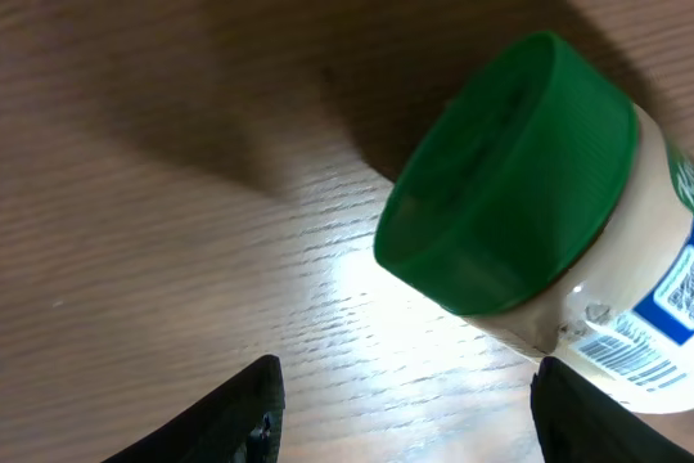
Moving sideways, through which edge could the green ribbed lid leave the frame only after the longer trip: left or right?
left
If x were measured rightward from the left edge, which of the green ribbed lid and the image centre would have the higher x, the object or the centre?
the object
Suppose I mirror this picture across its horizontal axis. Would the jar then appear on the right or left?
right
